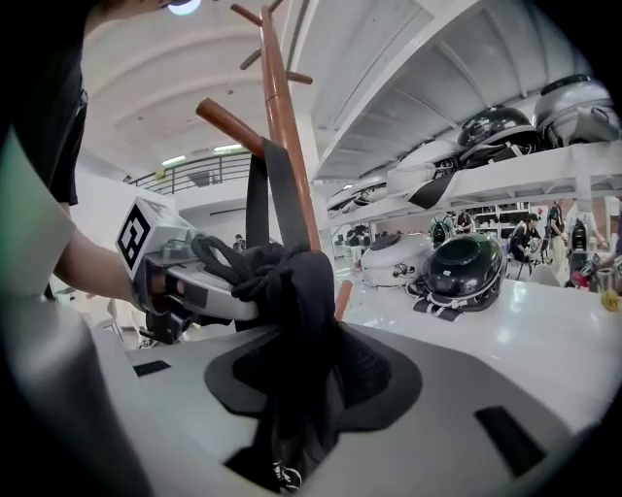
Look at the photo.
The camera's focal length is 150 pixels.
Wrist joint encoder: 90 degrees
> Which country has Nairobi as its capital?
Kenya
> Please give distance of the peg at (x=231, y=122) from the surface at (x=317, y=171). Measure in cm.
approx. 108.9 cm
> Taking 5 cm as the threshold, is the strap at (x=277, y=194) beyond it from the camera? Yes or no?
yes
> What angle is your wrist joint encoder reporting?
My wrist joint encoder is reporting 90 degrees.
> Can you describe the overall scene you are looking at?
I see a large, bright indoor space with a wooden stand with pegs in front of me and a black strapped item hanging from it. A person's arm reaches in from the left with a device bearing a black-and-white marker. On the right are white shelves holding shiny rounded objects, and there are people in the background.
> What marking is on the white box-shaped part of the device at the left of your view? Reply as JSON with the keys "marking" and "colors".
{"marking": "square fiducial-style marker", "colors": ["black", "white"]}
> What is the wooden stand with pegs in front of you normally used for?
Hanging coats, hats and bags
